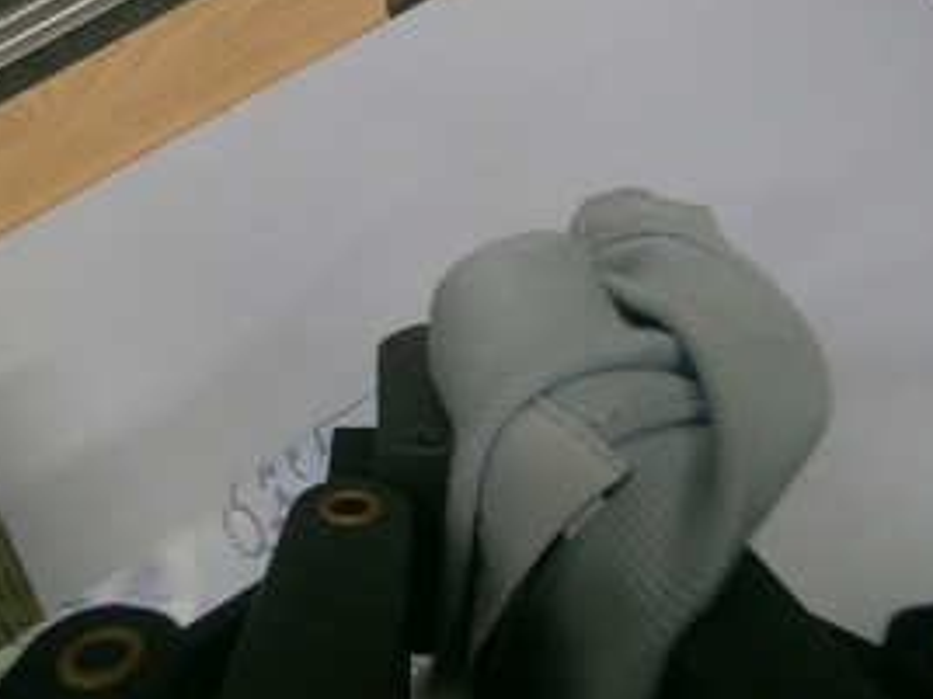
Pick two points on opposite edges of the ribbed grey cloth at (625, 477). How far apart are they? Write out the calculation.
Actual span ~ 3.1 cm
Opposite edges: (452, 471), (786, 484)
Span in the image = sqrt((786 - 452)**2 + (484 - 471)**2) = 334 px
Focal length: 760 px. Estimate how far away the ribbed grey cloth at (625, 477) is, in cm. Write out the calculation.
Distance = focal length * actual span / span in the image = 760 * 3.1 / 334 = 7.1 cm
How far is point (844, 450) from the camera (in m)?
0.376
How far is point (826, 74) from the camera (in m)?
0.423
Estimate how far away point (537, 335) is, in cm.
8.0
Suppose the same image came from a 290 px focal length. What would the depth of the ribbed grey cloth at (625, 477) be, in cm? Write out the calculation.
Distance = focal length * actual span / span in the image = 290 * 3.1 / 334 = 2.7 cm
